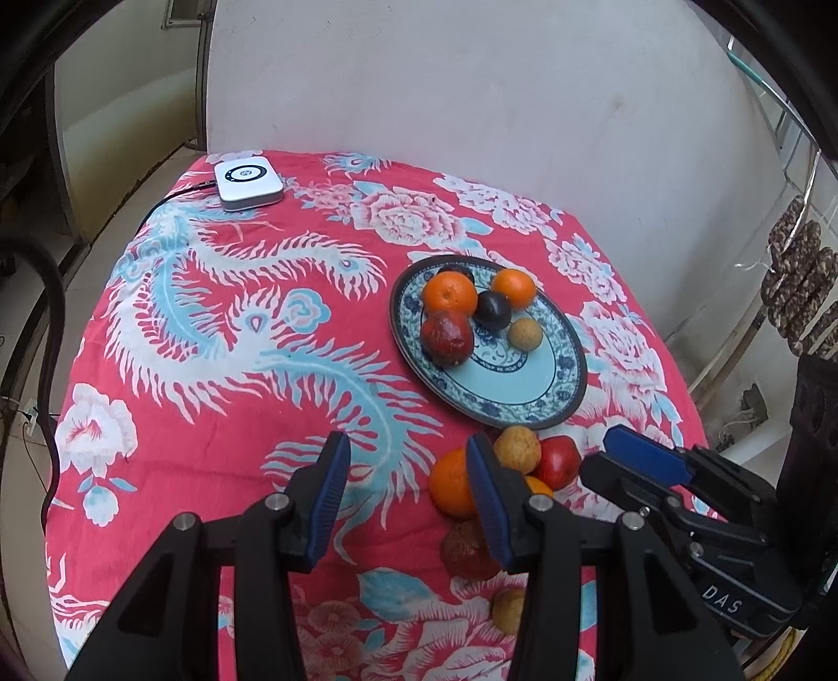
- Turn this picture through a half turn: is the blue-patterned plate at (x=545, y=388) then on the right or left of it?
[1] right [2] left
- 2
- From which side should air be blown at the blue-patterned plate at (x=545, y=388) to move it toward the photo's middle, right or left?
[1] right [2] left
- 1
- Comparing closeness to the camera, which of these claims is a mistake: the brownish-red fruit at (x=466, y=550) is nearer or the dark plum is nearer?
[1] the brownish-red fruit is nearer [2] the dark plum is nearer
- 2
